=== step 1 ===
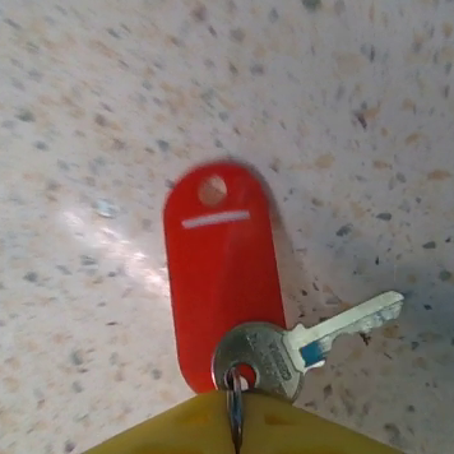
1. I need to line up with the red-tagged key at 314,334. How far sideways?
15 millimeters to the right
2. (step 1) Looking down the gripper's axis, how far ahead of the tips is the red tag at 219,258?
21 millimeters
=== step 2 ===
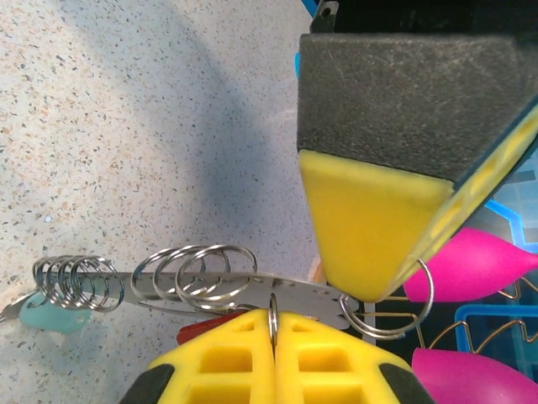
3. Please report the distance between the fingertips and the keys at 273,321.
12 millimeters
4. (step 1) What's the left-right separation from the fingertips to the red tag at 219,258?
4 millimeters to the left
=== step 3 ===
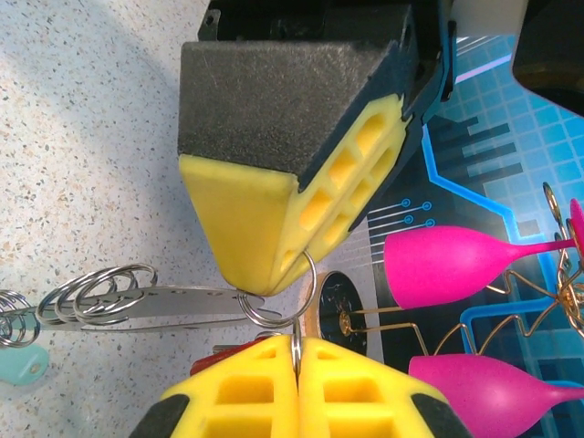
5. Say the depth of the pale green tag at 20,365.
211 millimeters
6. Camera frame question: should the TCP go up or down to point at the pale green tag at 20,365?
down
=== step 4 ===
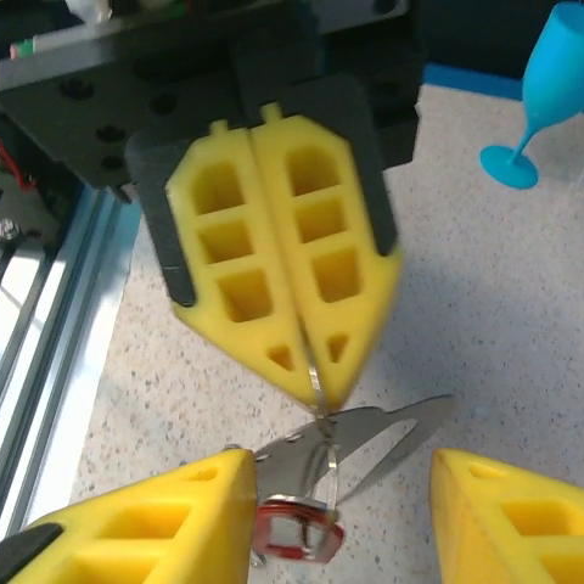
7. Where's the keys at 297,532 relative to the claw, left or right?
left
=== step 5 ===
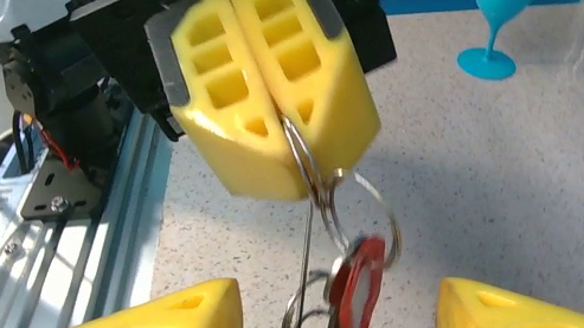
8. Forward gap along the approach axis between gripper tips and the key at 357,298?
8 millimeters
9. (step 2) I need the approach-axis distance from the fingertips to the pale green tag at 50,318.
80 millimeters
